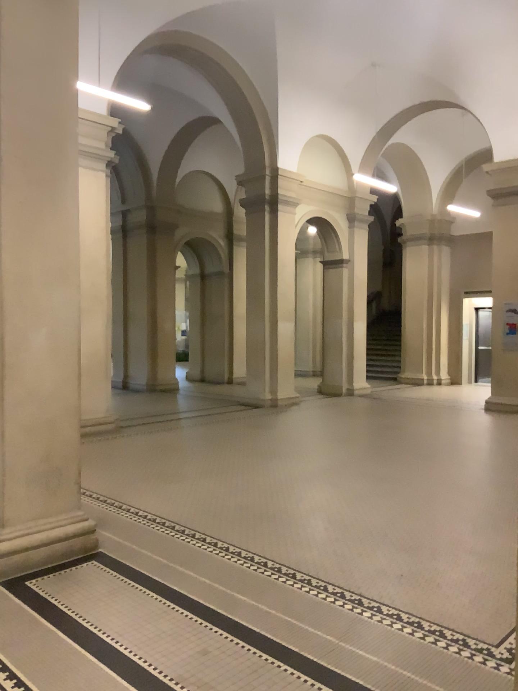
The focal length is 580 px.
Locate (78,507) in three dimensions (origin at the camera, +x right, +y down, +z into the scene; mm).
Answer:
(-1300, 1226, 4172)

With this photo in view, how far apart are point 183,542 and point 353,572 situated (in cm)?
124

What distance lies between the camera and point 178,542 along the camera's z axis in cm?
416

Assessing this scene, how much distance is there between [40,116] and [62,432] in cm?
212

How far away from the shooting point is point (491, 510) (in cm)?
480

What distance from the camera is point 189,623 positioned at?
303 centimetres

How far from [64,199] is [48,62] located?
907 mm

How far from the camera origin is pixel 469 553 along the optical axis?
3979 mm

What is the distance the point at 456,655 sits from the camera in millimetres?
2734

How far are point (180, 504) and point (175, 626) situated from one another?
189 cm

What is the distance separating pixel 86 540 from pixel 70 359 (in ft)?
4.13

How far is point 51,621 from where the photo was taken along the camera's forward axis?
3080mm

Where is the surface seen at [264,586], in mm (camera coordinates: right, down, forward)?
(39, 1491, 3473)

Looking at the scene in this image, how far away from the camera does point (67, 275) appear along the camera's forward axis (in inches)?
155

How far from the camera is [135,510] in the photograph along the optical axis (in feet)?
15.6

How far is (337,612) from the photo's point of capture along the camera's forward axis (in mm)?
3145

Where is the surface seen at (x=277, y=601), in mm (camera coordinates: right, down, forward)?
(113, 1494, 3266)
